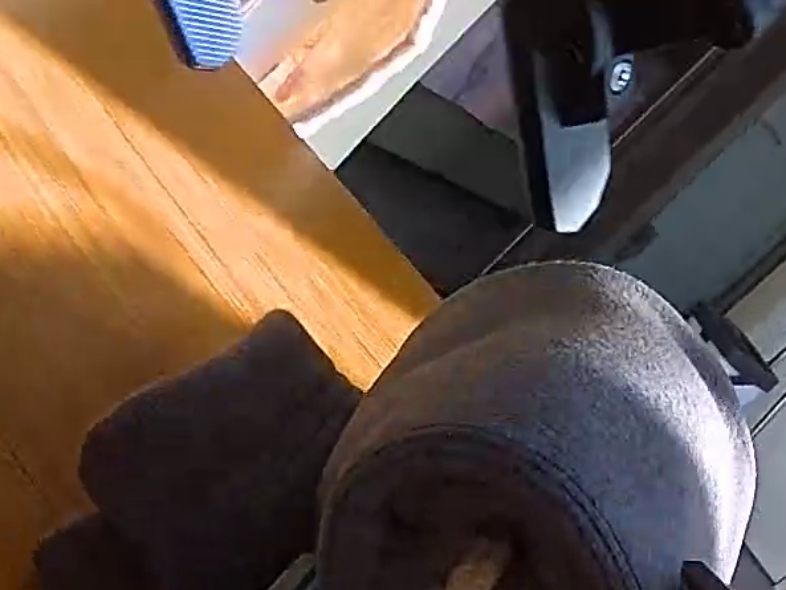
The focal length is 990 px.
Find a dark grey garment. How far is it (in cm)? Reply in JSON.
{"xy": [554, 413], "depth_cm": 12.9}
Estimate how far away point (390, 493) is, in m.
0.12
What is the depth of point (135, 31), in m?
0.39
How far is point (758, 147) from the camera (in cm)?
225.4
